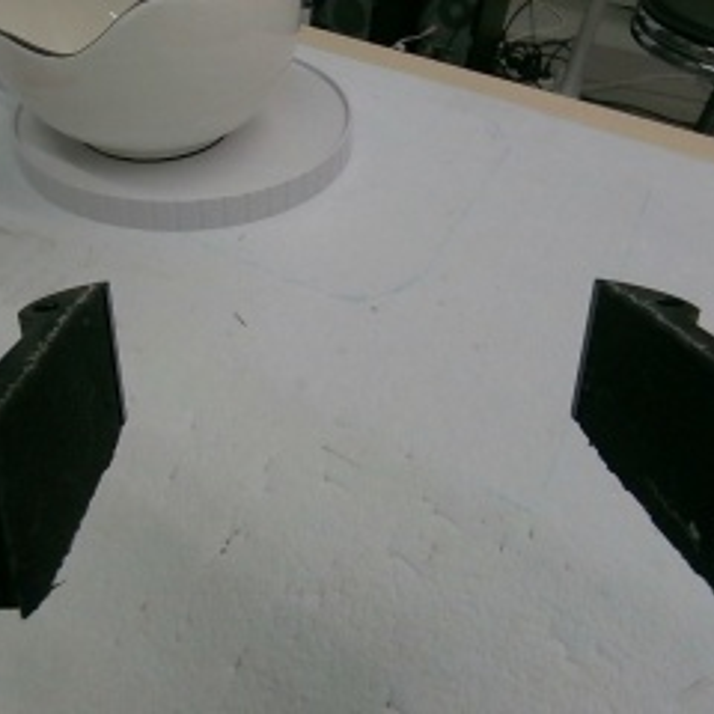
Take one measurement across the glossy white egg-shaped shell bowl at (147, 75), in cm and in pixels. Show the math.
True span ≈ 11.2 cm
Edges: (1, 80), (278, 80)
Span in pixels = 278 − 1 = 277 px
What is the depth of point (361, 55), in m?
0.425
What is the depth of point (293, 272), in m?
0.262
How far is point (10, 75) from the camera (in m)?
0.255
